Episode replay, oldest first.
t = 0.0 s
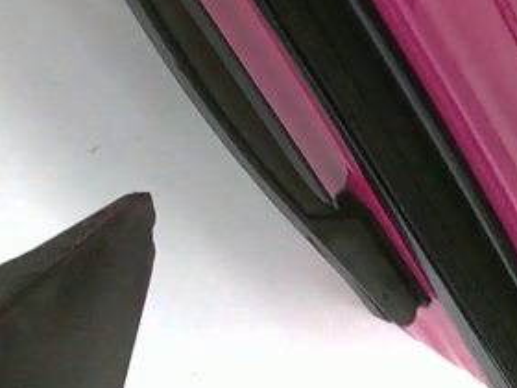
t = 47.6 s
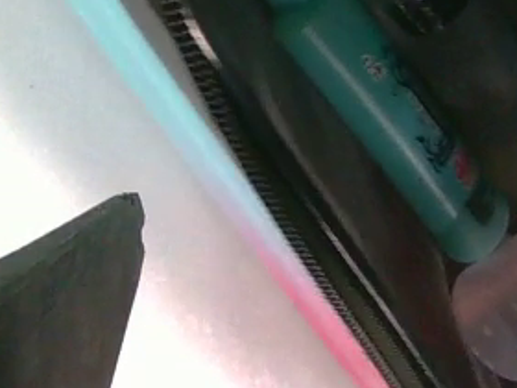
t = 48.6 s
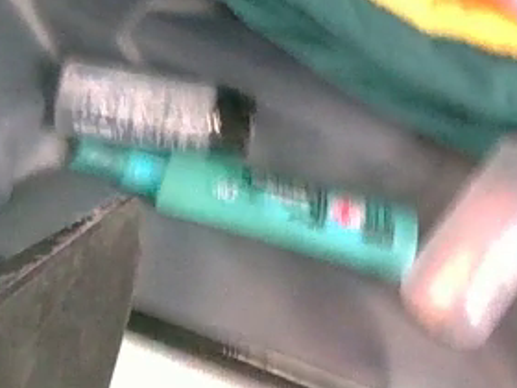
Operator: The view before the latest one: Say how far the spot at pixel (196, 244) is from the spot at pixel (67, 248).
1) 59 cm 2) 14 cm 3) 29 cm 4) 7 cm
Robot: 2
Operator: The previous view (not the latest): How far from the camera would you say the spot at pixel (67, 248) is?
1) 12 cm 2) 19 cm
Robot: 1
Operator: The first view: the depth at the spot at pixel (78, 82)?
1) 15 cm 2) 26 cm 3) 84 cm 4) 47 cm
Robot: 2
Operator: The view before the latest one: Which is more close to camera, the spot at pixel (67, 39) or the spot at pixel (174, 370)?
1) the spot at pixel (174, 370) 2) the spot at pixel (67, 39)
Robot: 2
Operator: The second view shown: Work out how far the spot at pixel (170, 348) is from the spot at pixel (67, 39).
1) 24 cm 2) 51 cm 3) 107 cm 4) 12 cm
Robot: 4
